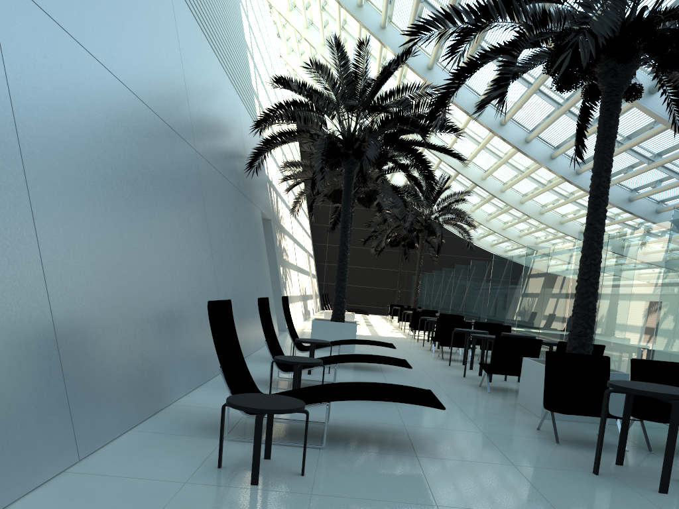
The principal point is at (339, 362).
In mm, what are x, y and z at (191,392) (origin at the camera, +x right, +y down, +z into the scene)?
(-1734, 353, 6796)

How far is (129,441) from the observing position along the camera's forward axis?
4.60m

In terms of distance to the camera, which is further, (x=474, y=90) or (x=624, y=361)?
(x=474, y=90)

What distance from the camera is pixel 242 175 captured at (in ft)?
41.3

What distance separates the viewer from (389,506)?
368 centimetres

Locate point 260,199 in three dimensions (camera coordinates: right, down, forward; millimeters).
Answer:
(-2057, -4230, 15007)

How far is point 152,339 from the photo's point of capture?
18.8 ft

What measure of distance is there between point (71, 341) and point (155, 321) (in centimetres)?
180

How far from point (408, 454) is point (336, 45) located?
31.2ft

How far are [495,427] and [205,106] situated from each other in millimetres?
7199

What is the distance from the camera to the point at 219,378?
26.0 ft

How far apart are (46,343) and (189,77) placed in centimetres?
660

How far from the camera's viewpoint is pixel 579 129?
8.88m

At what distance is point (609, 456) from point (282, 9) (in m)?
24.3

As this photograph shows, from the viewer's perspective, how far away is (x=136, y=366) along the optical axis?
5229mm

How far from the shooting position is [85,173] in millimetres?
4693

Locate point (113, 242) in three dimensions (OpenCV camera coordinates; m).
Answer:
(-1.98, -1.05, 5.08)

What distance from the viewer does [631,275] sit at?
28.4 ft

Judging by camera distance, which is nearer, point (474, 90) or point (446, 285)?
point (474, 90)

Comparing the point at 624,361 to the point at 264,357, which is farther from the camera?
the point at 264,357

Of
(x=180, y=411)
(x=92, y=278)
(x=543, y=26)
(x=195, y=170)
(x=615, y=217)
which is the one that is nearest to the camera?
(x=92, y=278)

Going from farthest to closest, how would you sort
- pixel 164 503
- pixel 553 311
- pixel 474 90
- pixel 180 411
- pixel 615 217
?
1. pixel 615 217
2. pixel 474 90
3. pixel 553 311
4. pixel 180 411
5. pixel 164 503

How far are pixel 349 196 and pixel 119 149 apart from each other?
7933 mm
